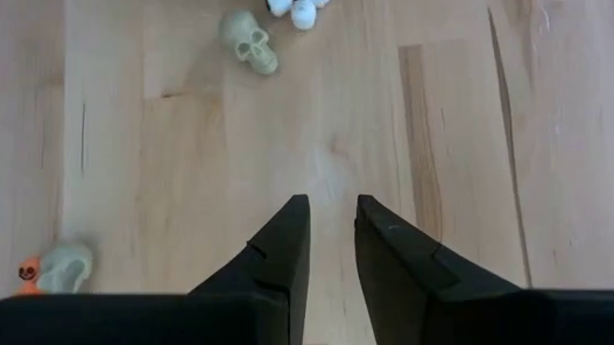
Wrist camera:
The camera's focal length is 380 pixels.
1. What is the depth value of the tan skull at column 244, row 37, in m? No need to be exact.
0.17 m
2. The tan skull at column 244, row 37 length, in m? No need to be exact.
0.03 m
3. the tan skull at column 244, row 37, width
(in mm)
17 mm
